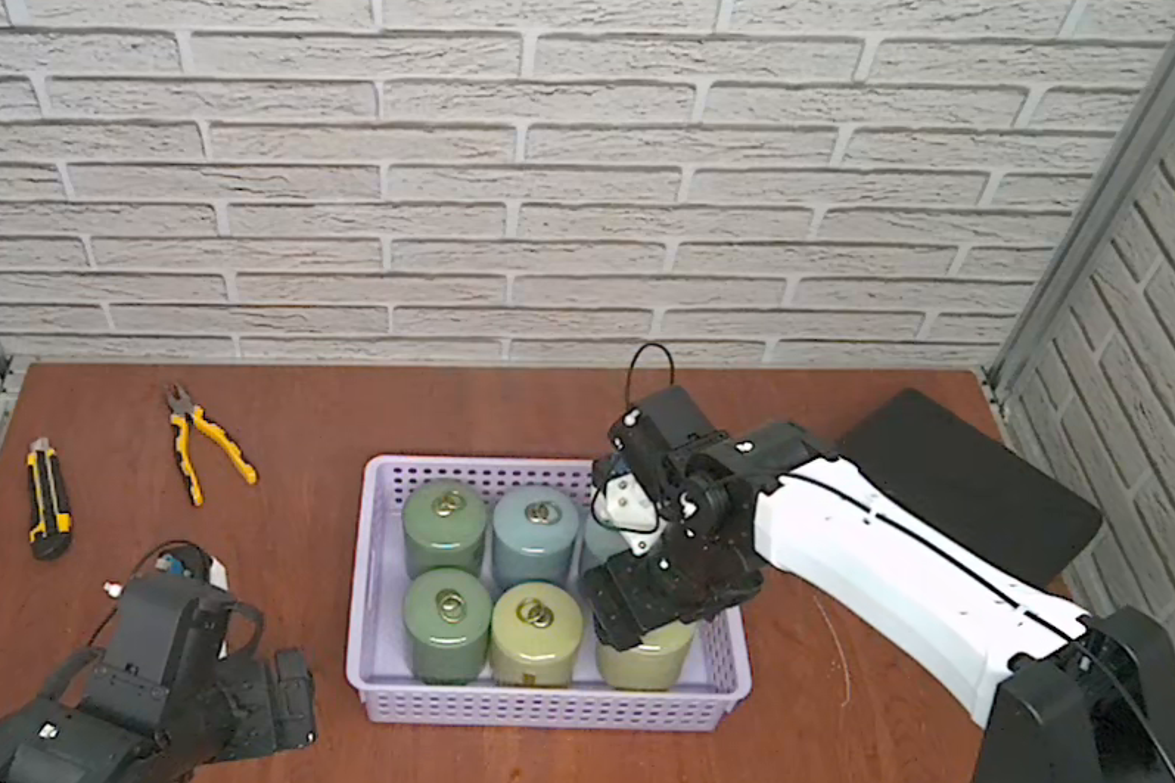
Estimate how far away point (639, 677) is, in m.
0.93
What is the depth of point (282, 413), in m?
1.20
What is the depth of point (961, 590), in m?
0.55
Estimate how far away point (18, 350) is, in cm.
125.6
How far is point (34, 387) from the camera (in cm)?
121.8
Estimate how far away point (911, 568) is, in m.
0.56
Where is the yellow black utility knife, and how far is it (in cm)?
(50, 528), 106.8 cm
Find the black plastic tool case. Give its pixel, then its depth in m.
(984, 477), 1.071 m
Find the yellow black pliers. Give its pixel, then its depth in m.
(186, 415), 1.163 m
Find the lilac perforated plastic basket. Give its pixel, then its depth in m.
(473, 608), 0.929 m
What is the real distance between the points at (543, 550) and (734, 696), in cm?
21.2
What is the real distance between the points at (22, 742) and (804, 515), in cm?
44.2
